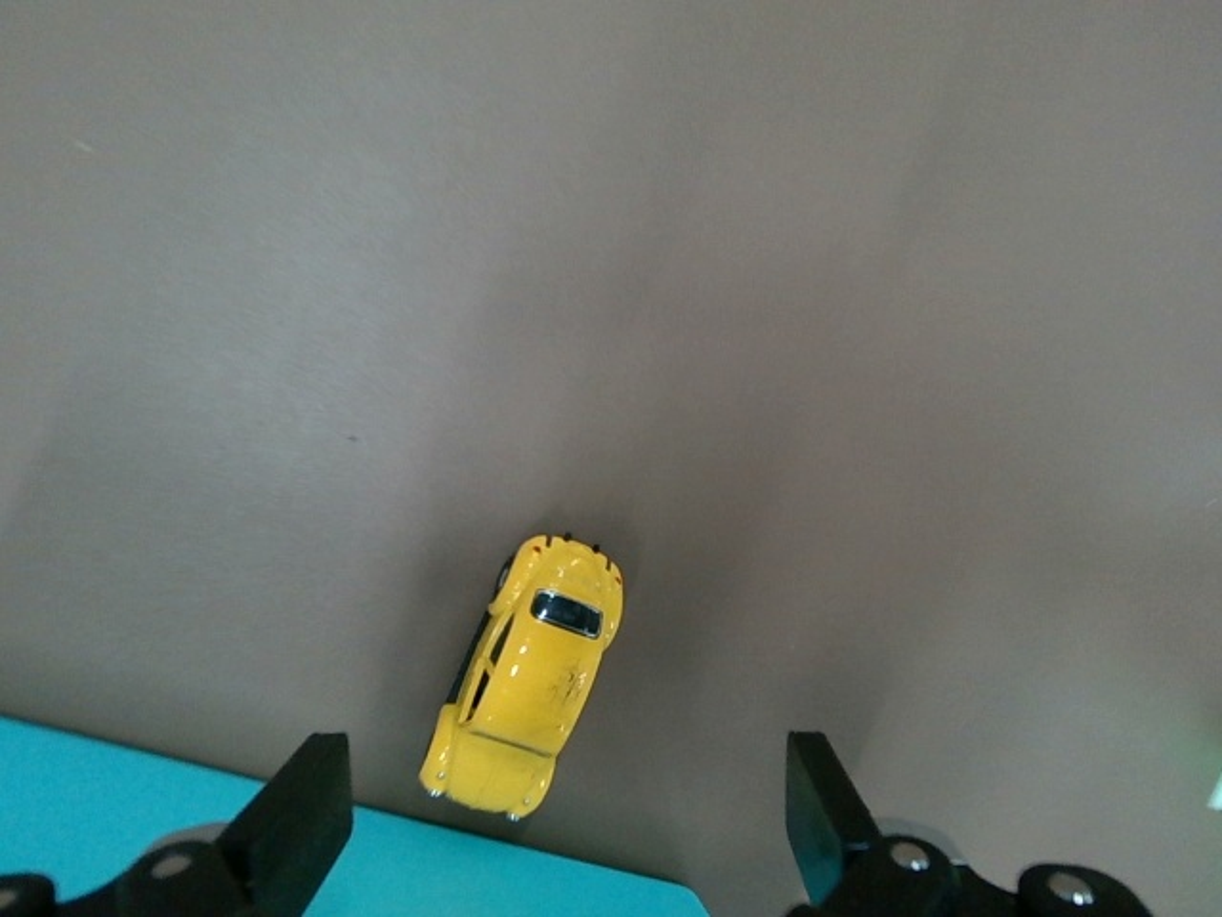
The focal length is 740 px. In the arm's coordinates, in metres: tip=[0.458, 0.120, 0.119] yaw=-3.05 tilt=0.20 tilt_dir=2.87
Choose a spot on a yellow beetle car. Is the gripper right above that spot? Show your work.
Yellow beetle car: at (524, 682)
Spot straight below the gripper: (537, 612)
Gap right in the image ≈ -0.006 m
Gap up in the image ≈ -0.023 m
Image right, in the arm's axes = (cos(yaw), sin(yaw)) = (cos(-3.05), sin(-3.05)) = (-0.996, -0.091)
Image up, in the arm's axes = (-sin(yaw), cos(yaw)) = (0.091, -0.996)
Move = gap right · image right + gap up · image up = -0.006 · (-0.996, -0.091) + (-0.023) · (0.091, -0.996) = (0.004, 0.023) m
New position = tip + move = (0.458, 0.120) + (0.004, 0.023) = (0.462, 0.143) m
Distance to move = √(0.004² + 0.023²) = 0.023 m
Lined up (within 0.02 m)? 0.023 ≥ 0.02, so no
